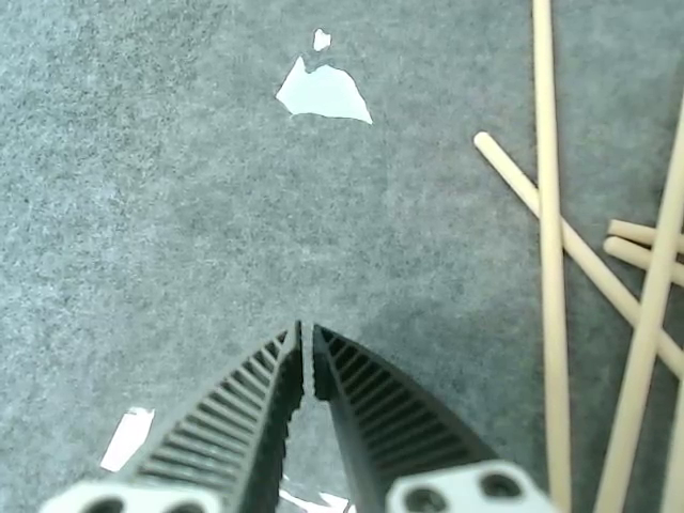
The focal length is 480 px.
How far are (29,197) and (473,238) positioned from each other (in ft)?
0.514

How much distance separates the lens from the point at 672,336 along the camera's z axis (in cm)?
13.0

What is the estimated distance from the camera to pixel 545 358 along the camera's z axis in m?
0.132

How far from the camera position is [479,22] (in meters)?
0.156

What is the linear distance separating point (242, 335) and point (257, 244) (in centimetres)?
2.9

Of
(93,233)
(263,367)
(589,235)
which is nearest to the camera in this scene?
(263,367)

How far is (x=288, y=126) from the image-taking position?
162 mm

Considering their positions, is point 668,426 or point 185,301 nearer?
point 668,426

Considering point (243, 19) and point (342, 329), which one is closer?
point (342, 329)

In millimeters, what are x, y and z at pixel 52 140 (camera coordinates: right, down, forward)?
(-106, -43, 179)

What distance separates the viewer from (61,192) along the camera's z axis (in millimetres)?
174

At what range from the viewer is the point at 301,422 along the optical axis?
5.59 inches

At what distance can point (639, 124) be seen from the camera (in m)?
0.141

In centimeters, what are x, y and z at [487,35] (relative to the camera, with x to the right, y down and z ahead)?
(4.7, -7.1, 15.4)

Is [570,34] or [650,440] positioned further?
[570,34]

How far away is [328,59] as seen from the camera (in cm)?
16.3

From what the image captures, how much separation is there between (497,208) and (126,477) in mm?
116

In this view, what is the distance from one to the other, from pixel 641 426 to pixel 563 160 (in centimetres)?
7.6

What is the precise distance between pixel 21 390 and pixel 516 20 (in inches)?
7.92

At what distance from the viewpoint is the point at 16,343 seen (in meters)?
0.165

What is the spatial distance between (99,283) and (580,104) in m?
0.163

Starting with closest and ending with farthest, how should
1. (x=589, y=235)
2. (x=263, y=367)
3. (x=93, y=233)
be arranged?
(x=263, y=367)
(x=589, y=235)
(x=93, y=233)

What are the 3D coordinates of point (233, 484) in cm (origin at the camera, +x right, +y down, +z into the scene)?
(-1.8, 3.8, 8.1)
